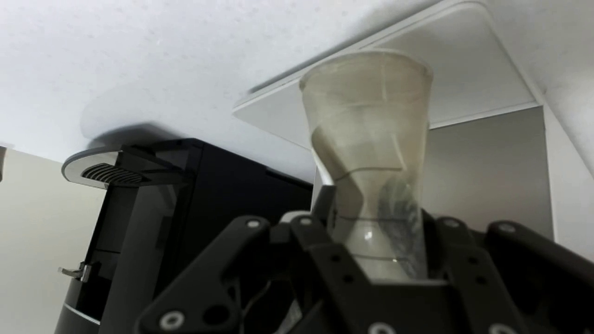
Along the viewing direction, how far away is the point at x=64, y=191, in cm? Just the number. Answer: 63.8
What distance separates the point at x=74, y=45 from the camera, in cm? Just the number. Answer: 24.4
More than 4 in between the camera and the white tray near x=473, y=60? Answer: yes
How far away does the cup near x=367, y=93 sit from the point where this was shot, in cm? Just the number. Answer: 16.1
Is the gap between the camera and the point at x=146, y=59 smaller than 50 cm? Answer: yes
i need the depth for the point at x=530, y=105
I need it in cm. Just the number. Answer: 19.9
